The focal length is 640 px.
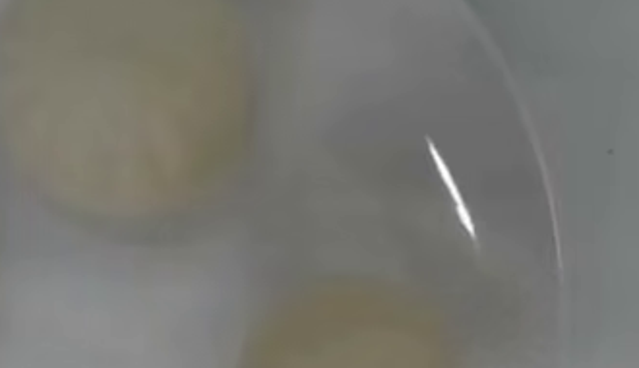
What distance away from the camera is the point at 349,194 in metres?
0.23

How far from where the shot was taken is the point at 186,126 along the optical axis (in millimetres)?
206

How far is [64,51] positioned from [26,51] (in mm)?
12

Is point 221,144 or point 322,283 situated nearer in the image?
point 221,144

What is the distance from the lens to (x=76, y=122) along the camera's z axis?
0.20 metres

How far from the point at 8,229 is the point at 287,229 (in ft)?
0.30

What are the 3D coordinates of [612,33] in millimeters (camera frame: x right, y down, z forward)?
(117, -59, 262)

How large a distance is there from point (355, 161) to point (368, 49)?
0.04m

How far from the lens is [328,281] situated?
0.24 metres

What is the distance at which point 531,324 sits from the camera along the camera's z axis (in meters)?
0.25

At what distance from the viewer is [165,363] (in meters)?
0.23

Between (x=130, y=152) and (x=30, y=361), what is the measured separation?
0.255 ft

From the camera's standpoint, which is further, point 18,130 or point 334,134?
point 334,134

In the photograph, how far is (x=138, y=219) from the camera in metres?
0.21

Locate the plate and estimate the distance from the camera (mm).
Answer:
[335, 186], 231 mm

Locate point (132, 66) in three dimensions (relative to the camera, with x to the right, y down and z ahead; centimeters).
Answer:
(-5.7, -3.5, 20.1)

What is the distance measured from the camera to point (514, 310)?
248 millimetres
